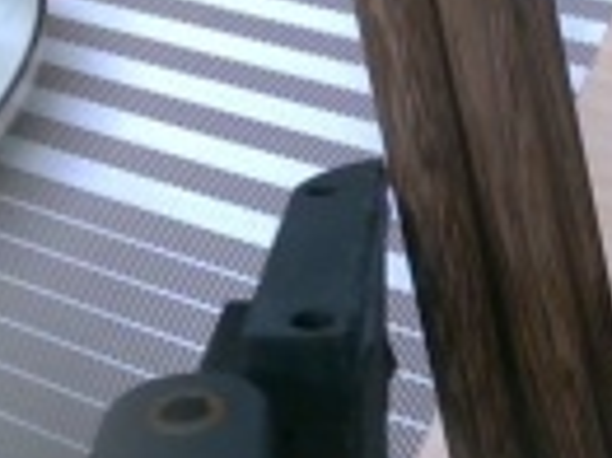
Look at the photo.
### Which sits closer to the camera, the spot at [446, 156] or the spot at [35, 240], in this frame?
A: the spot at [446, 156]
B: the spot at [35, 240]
A

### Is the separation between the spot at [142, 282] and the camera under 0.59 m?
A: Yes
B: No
A

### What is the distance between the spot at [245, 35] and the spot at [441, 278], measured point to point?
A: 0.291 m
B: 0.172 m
A

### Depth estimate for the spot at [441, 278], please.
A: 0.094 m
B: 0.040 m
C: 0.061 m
A

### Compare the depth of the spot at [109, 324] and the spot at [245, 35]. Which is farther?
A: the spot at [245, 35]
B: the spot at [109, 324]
A

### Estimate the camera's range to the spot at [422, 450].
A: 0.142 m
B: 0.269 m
B

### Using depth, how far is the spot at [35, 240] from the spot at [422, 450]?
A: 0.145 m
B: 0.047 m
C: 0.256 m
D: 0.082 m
A

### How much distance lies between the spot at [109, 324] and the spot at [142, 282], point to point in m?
0.016 m.

